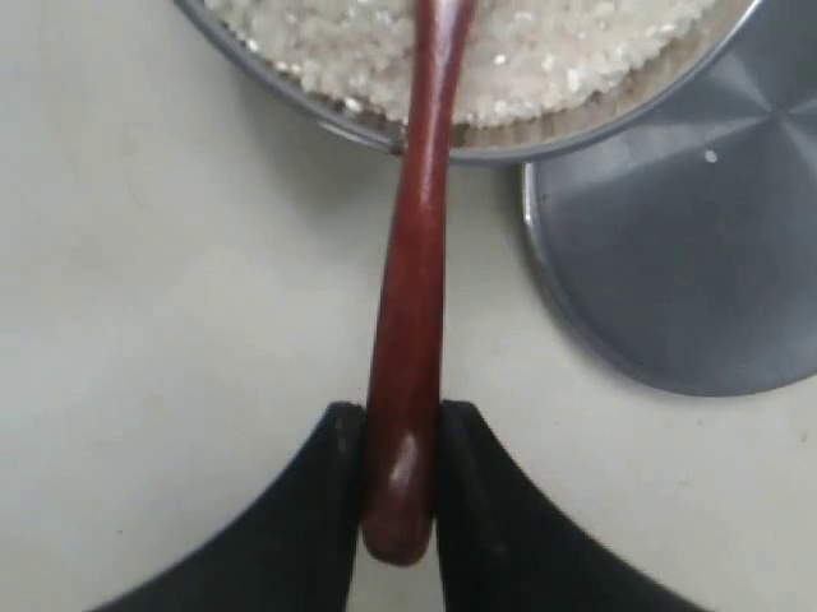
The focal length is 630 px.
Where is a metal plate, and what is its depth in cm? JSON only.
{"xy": [673, 230], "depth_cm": 21.9}
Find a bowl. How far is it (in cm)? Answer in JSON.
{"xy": [559, 133], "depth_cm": 12.7}
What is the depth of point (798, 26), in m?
0.21
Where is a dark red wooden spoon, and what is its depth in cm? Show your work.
Pixel: (404, 385)
Edges: (384, 278), (443, 283)
Apparent size = √((443 − 384)² + (283 − 278)²) = 59 px
Real size ≈ 1.0 cm
Depth = focal length × real size ÷ apparent size = 630 × 1.0 ÷ 59 = 10.7 cm
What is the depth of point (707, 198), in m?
0.22
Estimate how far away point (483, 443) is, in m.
0.10
